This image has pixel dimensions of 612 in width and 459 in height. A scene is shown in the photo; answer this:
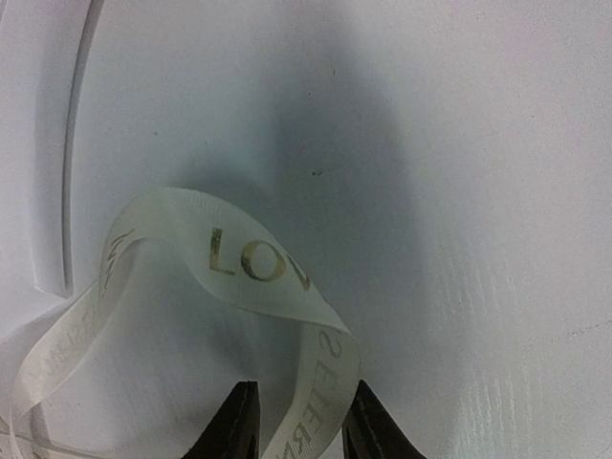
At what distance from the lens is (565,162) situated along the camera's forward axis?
0.086 metres

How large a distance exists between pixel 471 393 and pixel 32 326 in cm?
19.6

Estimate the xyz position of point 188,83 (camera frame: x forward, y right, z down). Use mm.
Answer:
(114, -43, -56)

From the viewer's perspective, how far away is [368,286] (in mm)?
98

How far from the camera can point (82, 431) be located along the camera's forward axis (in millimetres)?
116

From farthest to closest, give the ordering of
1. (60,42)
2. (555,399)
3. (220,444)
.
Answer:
(60,42) → (555,399) → (220,444)

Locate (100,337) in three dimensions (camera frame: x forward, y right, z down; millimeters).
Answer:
(115, -82, 44)

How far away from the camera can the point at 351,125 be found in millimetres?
101

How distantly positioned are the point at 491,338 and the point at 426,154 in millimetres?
62

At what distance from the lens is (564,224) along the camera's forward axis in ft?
0.282

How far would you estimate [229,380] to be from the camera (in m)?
0.104

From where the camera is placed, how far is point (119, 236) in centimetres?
11.5

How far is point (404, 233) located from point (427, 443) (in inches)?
2.86

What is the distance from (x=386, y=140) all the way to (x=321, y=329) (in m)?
0.063

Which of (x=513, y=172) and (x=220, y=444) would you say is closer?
(x=220, y=444)

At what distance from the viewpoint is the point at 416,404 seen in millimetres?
92

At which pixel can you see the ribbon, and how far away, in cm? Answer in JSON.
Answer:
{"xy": [320, 411], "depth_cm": 9.5}

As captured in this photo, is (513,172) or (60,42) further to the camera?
(60,42)
